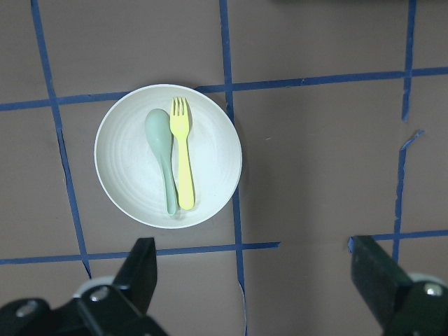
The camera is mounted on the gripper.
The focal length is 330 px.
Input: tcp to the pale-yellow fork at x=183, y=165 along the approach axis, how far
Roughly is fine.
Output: ~30 cm.
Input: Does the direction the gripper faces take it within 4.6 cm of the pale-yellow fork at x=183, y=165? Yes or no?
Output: No.
